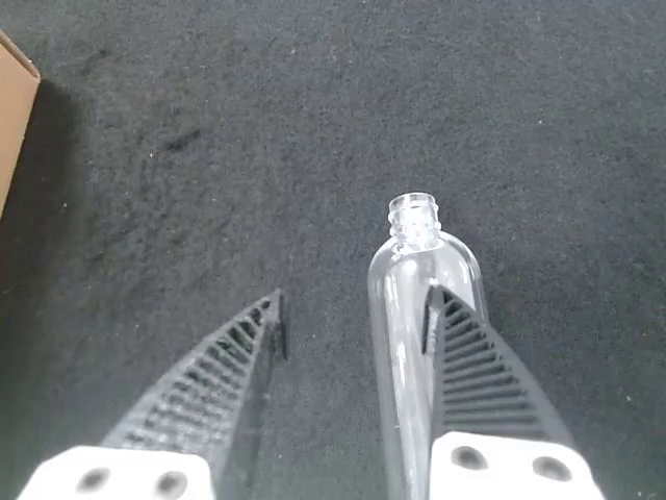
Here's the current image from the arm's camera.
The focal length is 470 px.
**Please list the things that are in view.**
Bottle, gripper fingers, brown edge of an object, dark surface

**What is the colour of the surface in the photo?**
The surface is dark grey to black.

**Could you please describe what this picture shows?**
The picture shows a clear, uncapped bottle lying on a dark fabric-like surface, with two ribbed black gripper fingers in front of it and part of a brown object at the left edge.

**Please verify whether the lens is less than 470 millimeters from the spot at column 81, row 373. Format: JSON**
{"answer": true}

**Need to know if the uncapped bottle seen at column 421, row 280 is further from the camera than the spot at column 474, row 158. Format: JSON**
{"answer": false}

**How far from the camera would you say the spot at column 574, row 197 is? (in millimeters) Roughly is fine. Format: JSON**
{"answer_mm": 203}

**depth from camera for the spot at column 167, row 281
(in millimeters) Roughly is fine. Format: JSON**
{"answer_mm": 209}

